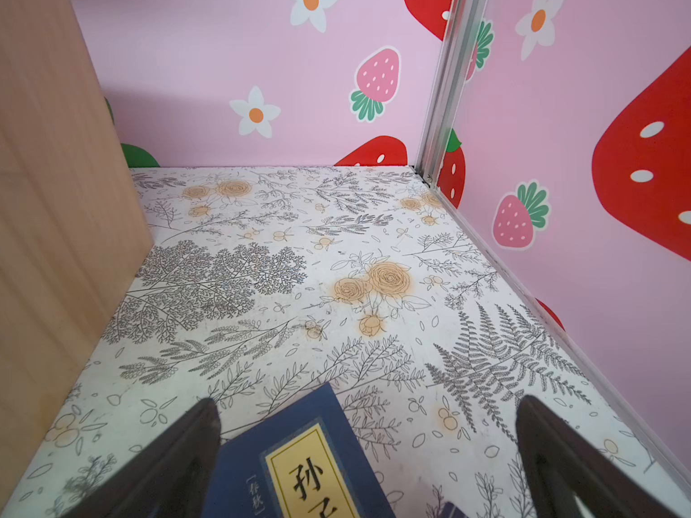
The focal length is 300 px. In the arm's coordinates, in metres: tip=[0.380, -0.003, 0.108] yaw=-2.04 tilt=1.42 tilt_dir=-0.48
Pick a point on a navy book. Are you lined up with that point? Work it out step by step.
Navy book: at (293, 470)
Going straight down, the gripper lands at: (343, 514)
Error right in the image ≈ -0.027 m
Error up in the image ≈ 0.016 m
Image right, in the arm's axes = (cos(yaw), sin(yaw)) = (cos(-2.04), sin(-2.04)) = (-0.452, -0.892)
Image up, in the arm's axes = (-sin(yaw), cos(yaw)) = (0.892, -0.452)
Move = error right × image right + error up × image up = -0.027 × (-0.452, -0.892) + 0.016 × (0.892, -0.452) = (0.026, 0.017) m
New position = tip + move = (0.380, -0.003) + (0.026, 0.017) = (0.406, 0.014) m
Distance to move = √(0.026² + 0.017²) = 0.031 m
Lined up (within 0.02 m)? 0.031 ≥ 0.02, so no
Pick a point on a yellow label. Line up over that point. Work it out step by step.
Yellow label: at (311, 489)
Going straight down, the gripper lands at: (343, 514)
Error right in the image ≈ -0.017 m
Error up in the image ≈ 0.008 m
Image right, in the arm's axes = (cos(yaw), sin(yaw)) = (cos(-2.04), sin(-2.04)) = (-0.452, -0.892)
Image up, in the arm's axes = (-sin(yaw), cos(yaw)) = (0.892, -0.452)
Move = error right × image right + error up × image up = -0.017 × (-0.452, -0.892) + 0.008 × (0.892, -0.452) = (0.015, 0.012) m
New position = tip + move = (0.380, -0.003) + (0.015, 0.012) = (0.395, 0.009) m
Distance to move = √(0.015² + 0.012²) = 0.019 m
Lined up already (within 0.02 m)? 0.019 < 0.02, so yes
